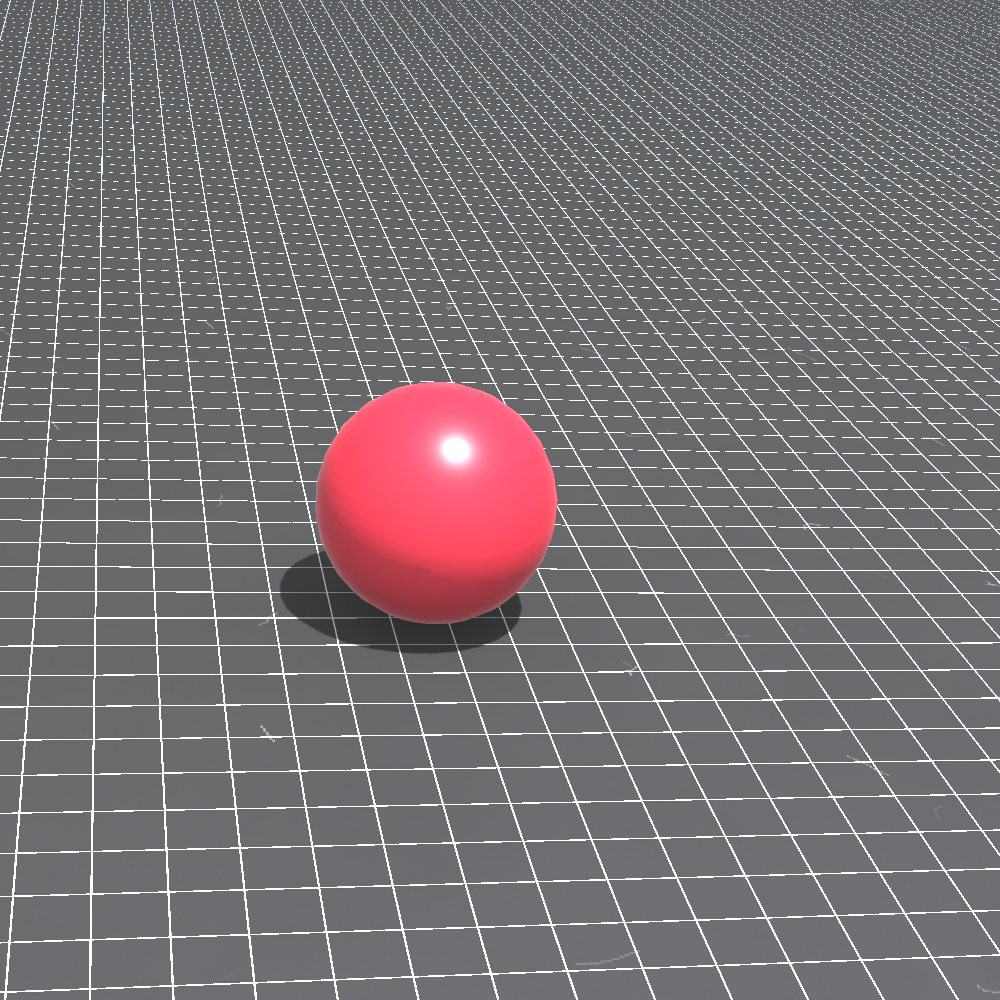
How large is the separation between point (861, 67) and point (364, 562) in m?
0.870

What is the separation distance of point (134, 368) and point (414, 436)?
19.7cm

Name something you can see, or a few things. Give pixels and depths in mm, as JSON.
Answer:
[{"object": "ball", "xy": [435, 502], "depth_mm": 431}]

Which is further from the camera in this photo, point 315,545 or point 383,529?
point 315,545

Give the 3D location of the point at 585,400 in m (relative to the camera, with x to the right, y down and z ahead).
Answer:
(0.027, -0.031, 0.617)

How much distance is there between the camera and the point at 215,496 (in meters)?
0.522

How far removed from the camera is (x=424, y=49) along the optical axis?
114.4 cm

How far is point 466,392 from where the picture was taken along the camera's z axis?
44.9 cm

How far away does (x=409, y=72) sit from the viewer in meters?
1.077

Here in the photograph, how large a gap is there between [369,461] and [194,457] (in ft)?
0.400

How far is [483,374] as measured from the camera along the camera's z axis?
2.069 ft

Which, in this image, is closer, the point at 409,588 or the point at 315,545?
the point at 409,588

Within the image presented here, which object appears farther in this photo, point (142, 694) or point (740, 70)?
point (740, 70)

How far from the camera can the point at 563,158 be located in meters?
0.920

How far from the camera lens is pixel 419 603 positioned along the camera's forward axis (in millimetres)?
443

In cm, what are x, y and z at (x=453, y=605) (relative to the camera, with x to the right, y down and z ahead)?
(-1.0, 2.4, 44.4)

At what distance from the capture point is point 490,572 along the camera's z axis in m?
0.440

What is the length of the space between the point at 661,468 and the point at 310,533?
116 mm
